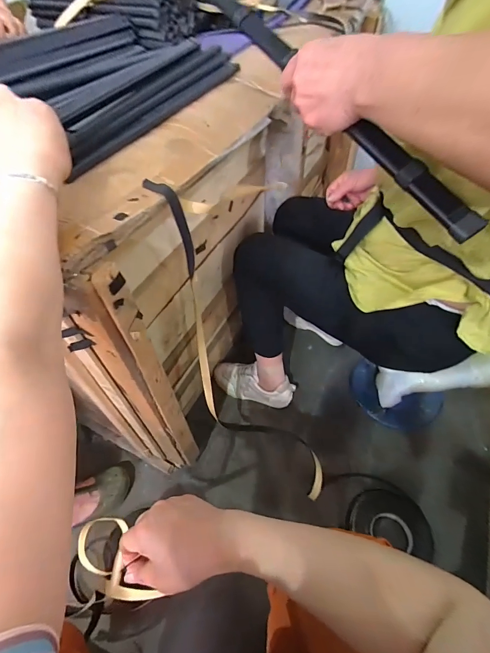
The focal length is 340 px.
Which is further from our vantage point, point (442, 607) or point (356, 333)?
point (356, 333)

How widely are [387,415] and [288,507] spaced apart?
0.33 m

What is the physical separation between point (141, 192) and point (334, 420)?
710 mm

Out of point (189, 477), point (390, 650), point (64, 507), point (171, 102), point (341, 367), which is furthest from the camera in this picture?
point (341, 367)

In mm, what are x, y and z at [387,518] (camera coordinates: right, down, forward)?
(299, 408, 708)

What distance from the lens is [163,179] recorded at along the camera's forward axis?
0.43 m

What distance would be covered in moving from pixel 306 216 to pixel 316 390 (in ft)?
1.46

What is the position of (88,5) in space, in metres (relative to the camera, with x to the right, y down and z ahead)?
(-0.376, -0.760, 0.825)

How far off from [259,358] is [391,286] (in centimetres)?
41.4

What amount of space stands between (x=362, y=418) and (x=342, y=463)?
12.0 centimetres

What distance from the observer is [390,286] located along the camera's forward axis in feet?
1.62

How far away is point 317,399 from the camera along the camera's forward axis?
90.2 centimetres

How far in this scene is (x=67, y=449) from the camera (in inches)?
8.29

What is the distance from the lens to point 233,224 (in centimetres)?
75.8

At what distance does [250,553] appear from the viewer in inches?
10.64

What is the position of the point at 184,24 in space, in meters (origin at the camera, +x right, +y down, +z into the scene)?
(-0.147, -0.720, 0.837)

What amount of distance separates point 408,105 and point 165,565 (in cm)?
40.1

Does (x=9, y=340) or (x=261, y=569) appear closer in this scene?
(x=9, y=340)

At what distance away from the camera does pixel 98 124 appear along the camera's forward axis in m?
0.45

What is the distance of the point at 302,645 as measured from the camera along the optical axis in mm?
311

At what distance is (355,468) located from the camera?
815mm

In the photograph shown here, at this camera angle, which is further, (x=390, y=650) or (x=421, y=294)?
(x=421, y=294)

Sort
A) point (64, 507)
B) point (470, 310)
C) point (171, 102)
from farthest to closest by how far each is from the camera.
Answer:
point (171, 102), point (470, 310), point (64, 507)
